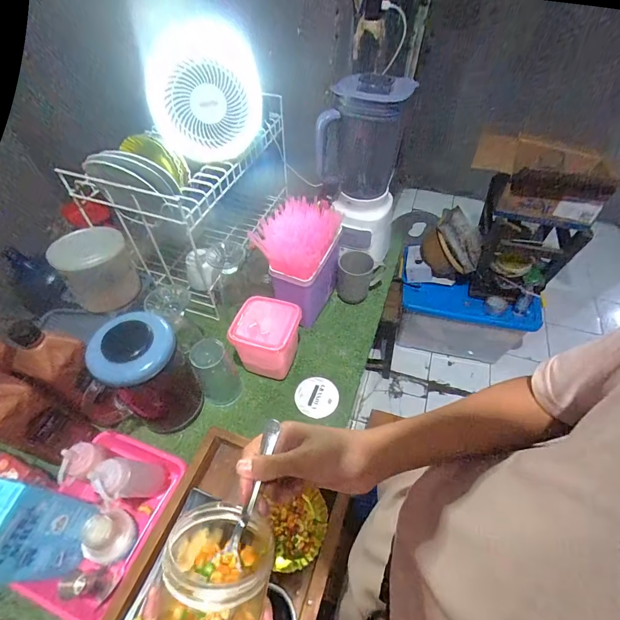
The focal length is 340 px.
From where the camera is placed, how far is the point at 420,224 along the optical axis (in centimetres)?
248.5

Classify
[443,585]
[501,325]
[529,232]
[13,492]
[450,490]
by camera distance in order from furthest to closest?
1. [501,325]
2. [529,232]
3. [13,492]
4. [450,490]
5. [443,585]

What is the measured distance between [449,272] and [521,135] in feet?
1.920

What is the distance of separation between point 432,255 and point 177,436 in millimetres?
1362

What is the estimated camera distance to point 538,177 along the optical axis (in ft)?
3.879

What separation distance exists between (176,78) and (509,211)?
120.5 centimetres

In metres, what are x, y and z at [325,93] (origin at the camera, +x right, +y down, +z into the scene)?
(0.034, -0.495, 0.787)

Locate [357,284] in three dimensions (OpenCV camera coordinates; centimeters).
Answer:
(11.5, -6.0, 82.4)

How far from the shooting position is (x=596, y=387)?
302 mm

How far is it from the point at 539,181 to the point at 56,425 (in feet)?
4.883

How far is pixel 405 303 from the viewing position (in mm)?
1597

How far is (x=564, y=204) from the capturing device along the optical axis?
1.214 meters

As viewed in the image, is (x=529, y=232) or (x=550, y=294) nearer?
(x=529, y=232)

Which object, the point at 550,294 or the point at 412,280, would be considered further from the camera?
the point at 550,294

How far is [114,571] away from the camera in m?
0.510

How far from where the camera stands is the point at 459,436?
1.108 ft

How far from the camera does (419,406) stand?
173.2 centimetres

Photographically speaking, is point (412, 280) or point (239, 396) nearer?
point (239, 396)

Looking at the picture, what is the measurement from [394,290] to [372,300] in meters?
0.825

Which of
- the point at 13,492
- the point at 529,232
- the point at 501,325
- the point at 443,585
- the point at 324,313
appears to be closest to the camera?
the point at 443,585

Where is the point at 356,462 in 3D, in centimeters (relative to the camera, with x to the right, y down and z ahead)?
(4.1, 13.7, 30.9)

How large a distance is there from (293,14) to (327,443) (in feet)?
2.791

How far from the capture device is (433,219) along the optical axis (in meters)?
2.580
